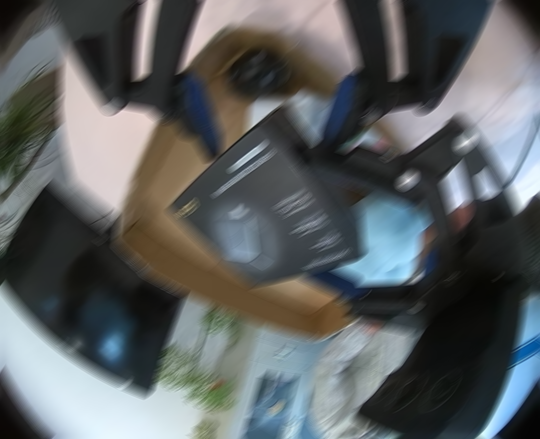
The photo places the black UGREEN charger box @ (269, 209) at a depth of 4.8 in.
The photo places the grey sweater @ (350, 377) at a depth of 20.7 in.
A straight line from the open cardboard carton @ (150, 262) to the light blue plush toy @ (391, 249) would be 12.9 in long.
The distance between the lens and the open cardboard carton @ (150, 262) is 10.6 in.
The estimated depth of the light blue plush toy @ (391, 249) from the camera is 8.5 in.
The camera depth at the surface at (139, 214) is 11.3 in.
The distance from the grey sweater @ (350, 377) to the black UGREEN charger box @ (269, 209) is 29.2 in.
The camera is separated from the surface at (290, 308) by 14.7 in.
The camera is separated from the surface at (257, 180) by 4.5 in.
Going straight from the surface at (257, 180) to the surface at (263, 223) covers 1.2 in.
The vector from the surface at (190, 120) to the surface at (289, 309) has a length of 14.5 in.
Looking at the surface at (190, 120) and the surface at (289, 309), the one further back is the surface at (289, 309).
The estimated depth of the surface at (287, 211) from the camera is 4.7 in.
